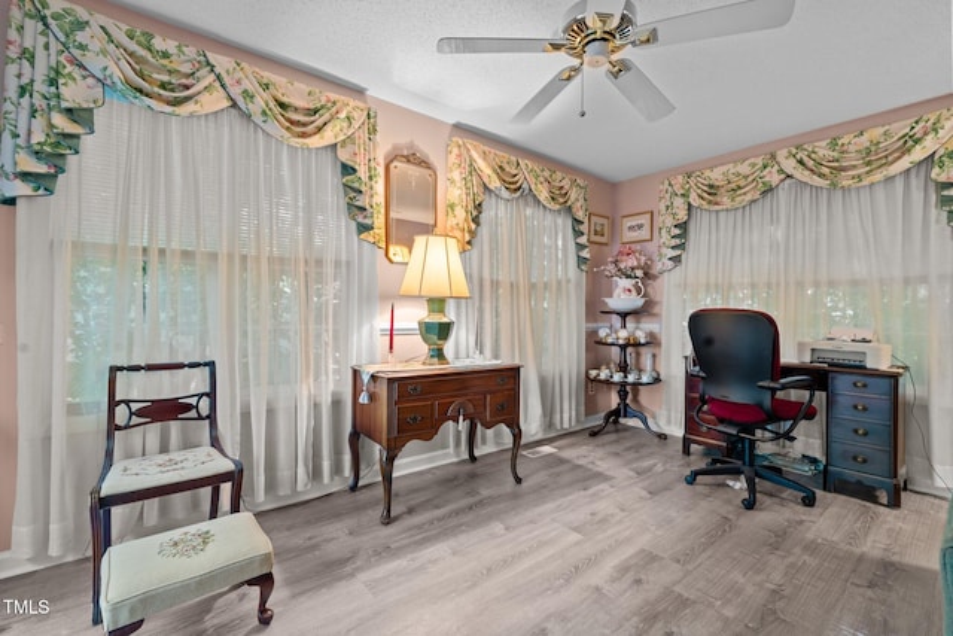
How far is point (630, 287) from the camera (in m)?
3.730
